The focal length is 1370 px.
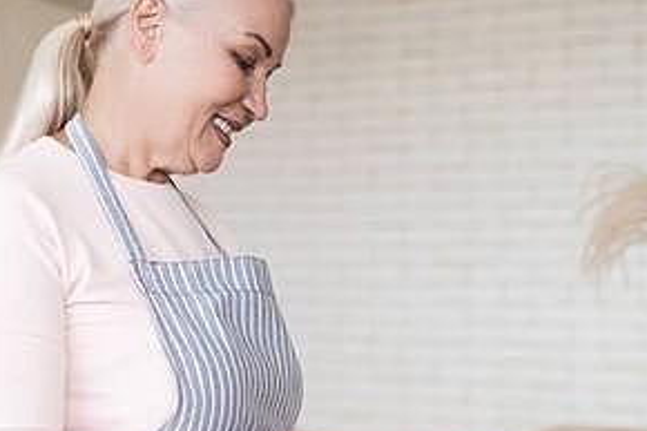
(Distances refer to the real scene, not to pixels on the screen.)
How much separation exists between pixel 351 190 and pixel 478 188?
0.50 meters

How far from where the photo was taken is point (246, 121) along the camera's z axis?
196 cm

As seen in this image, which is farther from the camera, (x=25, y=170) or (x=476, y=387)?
(x=476, y=387)

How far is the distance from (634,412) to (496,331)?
0.55 meters

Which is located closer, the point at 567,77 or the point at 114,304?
the point at 114,304

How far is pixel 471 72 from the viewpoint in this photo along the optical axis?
16.5 ft

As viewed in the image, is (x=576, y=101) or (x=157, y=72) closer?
(x=157, y=72)

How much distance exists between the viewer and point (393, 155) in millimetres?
5137

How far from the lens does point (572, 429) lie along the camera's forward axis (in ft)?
10.9

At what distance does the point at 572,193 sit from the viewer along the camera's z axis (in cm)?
486

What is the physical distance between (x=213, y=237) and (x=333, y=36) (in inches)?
131

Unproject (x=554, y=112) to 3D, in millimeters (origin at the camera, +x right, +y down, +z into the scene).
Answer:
(809, -359, 4906)

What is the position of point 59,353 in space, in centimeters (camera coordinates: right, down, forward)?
(-30, 16, 155)

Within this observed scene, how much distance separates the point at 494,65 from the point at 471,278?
765mm

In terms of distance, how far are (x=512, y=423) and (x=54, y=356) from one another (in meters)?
3.54

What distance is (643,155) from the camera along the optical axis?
15.7 ft

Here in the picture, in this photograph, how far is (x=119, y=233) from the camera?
1743 mm

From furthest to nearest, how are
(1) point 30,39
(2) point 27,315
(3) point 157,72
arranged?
(1) point 30,39
(3) point 157,72
(2) point 27,315

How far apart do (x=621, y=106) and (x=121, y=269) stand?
11.2 feet

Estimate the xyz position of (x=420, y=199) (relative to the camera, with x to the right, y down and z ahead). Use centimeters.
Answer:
(35, -6, 508)

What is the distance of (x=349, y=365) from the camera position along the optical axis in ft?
16.9

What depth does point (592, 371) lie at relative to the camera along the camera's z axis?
15.7 feet

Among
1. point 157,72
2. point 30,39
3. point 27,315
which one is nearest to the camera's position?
point 27,315
